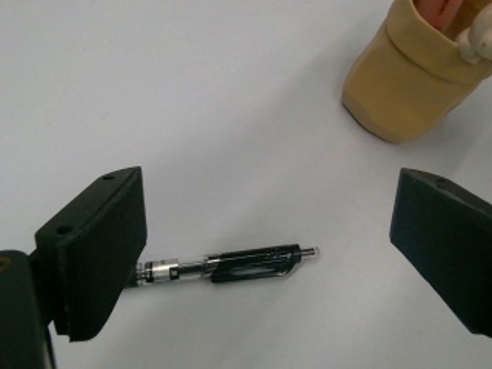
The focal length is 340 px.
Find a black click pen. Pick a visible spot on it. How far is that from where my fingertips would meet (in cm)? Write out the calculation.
Where the fingertips would meet: pixel (277, 190), depth ≈ 11.2 cm
Black click pen: pixel (268, 262), depth ≈ 17.9 cm
Forward = object depth - fingertip depth = 17.9 - 11.2 = 6.7 cm
Right of the fingertips ≈ 0.1 cm
Down from the fingertips ≈ 4.0 cm
Straight-line distance = √(forward² + right² + down²) = √(6.7² + 0.1² + 4.0²) = 7.8 cm
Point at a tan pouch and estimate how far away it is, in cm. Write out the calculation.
Pixel: (411, 79)
Edges: (375, 132), (445, 35)
Span in the image = √((445 - 375)² + (132 - 35)²) = 120 px
Physical span ≈ 7.0 cm
Depth = focal length · physical span / span in the image = 340 · 7.0 / 120 = 19.8 cm
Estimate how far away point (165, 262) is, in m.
0.171
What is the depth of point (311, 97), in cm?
23.5
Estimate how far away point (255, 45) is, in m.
0.248
